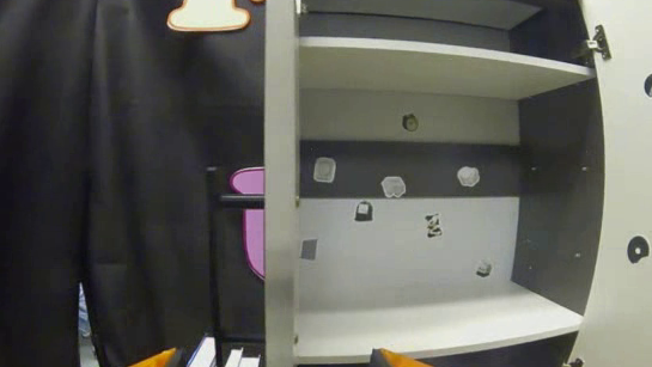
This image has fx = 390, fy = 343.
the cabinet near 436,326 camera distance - 53.7 cm
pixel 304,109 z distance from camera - 68.8 cm
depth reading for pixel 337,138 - 69.7 cm
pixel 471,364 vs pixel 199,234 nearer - pixel 471,364
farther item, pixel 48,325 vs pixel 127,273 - pixel 127,273
